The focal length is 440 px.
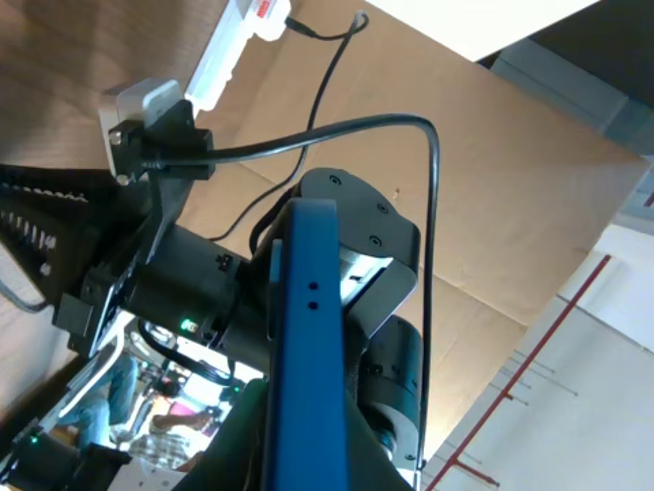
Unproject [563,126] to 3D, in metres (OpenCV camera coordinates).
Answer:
(0.464, -0.236, 0.916)

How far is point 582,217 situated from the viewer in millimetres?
959

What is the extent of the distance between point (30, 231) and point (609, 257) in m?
3.571

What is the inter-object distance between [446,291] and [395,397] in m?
0.781

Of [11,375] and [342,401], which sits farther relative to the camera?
[11,375]

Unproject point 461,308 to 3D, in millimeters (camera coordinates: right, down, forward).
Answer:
(294, 141, 1014)

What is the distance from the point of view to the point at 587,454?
136.33 inches

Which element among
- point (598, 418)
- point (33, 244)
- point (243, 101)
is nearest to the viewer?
point (33, 244)

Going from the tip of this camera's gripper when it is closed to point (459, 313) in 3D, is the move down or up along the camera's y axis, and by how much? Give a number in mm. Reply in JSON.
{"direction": "down", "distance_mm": 117}

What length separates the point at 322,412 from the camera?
66mm

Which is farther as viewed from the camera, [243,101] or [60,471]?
[243,101]

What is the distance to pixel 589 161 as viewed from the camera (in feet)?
3.056

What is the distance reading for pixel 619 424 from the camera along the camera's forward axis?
333.6 cm

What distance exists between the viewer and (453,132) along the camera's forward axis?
928 mm

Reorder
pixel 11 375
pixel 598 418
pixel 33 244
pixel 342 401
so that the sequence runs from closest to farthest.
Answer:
pixel 342 401 → pixel 33 244 → pixel 11 375 → pixel 598 418

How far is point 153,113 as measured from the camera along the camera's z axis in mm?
190

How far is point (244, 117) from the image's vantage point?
0.939 metres

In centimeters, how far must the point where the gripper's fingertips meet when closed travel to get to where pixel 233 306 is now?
15.1

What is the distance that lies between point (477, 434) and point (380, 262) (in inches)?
148.19

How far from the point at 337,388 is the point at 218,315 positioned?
0.177 meters

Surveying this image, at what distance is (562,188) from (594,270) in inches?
103.70

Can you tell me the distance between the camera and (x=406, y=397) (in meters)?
0.263

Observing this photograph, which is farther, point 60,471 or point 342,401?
point 60,471

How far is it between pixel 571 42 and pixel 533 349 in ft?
9.494

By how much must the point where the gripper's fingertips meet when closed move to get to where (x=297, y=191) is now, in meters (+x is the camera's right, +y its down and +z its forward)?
(-0.005, -0.060, 0.121)

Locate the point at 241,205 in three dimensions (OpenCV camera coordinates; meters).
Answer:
(-0.195, -0.091, 0.992)

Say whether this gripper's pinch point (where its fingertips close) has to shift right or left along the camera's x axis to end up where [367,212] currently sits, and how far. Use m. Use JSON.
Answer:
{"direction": "right", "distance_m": 0.029}
